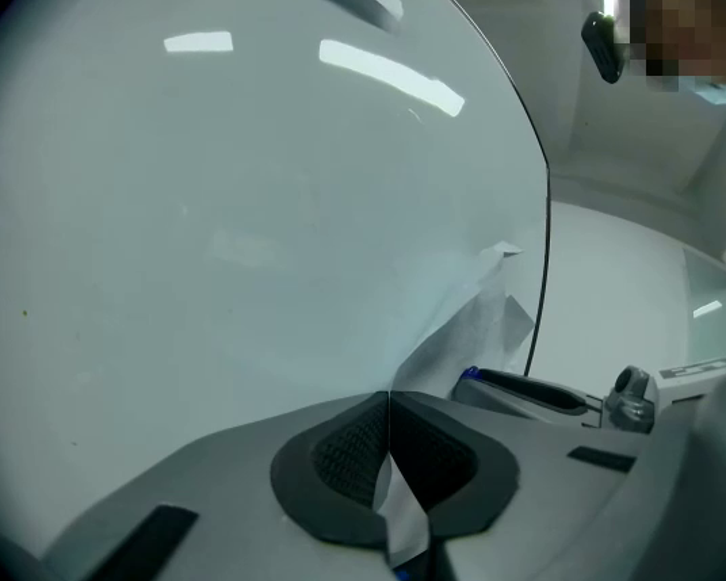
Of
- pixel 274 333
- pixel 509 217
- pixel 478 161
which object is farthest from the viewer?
pixel 509 217

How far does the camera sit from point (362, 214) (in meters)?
0.09

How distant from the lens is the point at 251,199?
0.07 metres

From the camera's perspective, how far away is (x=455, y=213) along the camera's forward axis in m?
0.13

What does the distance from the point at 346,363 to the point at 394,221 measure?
75 millimetres

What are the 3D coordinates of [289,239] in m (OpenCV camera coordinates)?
(-0.029, -0.020, 0.077)

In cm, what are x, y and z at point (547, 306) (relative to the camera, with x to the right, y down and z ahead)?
(106.1, 9.4, 90.5)

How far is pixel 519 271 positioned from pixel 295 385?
0.889 ft

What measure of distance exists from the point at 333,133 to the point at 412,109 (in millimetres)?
70

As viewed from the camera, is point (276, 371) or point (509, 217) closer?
point (276, 371)

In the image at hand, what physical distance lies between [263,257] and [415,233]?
0.08 metres

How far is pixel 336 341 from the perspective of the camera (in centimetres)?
8.9

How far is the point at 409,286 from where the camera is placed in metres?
0.11

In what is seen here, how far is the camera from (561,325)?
0.82 m

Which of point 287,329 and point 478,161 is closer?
point 287,329

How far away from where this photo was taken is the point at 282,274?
76mm

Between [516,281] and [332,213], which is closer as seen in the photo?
[332,213]

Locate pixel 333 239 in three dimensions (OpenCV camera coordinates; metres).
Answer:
(-0.013, -0.022, 0.086)

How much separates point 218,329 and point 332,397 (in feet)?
0.18

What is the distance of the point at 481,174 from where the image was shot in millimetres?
155

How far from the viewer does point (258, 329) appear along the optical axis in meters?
0.07

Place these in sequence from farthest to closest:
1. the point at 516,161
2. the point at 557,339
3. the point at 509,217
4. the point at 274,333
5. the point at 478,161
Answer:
the point at 557,339 → the point at 516,161 → the point at 509,217 → the point at 478,161 → the point at 274,333

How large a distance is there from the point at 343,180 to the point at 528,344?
14.29 inches
